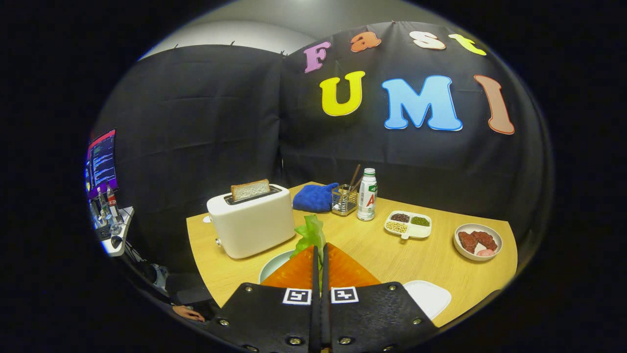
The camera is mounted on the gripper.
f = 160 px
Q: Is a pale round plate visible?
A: yep
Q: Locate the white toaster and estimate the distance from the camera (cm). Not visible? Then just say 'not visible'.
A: (x=251, y=223), 33.6 centimeters
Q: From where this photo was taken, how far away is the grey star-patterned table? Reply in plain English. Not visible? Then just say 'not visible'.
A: not visible
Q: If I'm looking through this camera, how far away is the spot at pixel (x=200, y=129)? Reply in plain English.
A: Roughly 76.2 centimeters from the viewpoint.
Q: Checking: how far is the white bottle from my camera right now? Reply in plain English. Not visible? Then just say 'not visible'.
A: I'd say 52.1 centimeters.
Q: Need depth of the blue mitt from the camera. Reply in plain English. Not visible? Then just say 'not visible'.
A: I'd estimate 64.0 centimeters.
